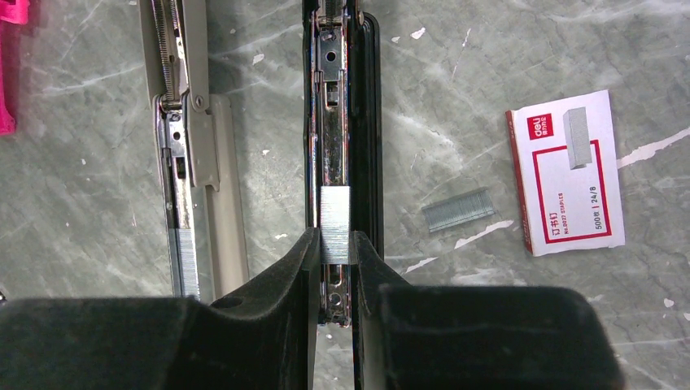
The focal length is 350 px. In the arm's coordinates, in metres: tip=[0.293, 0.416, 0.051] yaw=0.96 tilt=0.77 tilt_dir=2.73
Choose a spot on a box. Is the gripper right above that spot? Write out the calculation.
Box: pixel (561, 129)
Where the gripper would land: (337, 237)
Error right in the image: about 0.093 m
Error up in the image: about 0.045 m
Image right, in the arm's axes = (cos(yaw), sin(yaw)) = (cos(0.96), sin(0.96)) = (0.574, 0.819)
Image up, in the arm's axes = (-sin(yaw), cos(yaw)) = (-0.819, 0.574)
Move = error right * image right + error up * image up = 0.093 * (0.574, 0.819) + 0.045 * (-0.819, 0.574) = (0.017, 0.102) m
New position = tip + move = (0.293, 0.416) + (0.017, 0.102) = (0.310, 0.518) m
Distance to move = sqrt(0.017^2 + 0.102^2) = 0.103 m
Lined up (within 0.02 m)? 0.103 >= 0.02, so no
